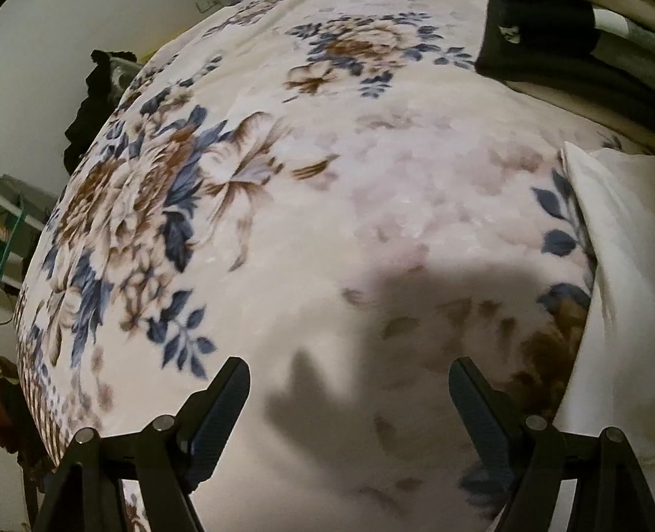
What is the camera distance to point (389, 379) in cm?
14.2

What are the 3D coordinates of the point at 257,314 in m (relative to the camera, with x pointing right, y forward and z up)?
(-0.041, 0.175, -0.028)

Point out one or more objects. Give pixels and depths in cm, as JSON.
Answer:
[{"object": "floral bed", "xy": [296, 189], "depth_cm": 20.2}]

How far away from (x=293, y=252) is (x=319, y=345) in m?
0.06

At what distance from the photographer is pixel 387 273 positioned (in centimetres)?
16.2

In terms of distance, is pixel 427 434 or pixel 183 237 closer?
pixel 427 434

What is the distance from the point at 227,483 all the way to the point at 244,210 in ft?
0.59

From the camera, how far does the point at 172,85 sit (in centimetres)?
35.6

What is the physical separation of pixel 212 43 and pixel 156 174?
0.32 m

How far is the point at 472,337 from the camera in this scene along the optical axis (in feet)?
0.45

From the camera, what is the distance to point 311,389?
0.15 metres

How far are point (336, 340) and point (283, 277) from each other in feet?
0.16

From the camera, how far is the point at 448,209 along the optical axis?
16.6 centimetres

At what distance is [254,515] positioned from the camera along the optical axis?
0.13 m

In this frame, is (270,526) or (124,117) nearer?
(270,526)

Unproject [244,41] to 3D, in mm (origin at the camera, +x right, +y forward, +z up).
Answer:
(-127, 347, 331)

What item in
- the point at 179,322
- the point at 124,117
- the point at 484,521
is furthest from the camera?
the point at 124,117

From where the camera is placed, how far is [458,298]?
0.482ft
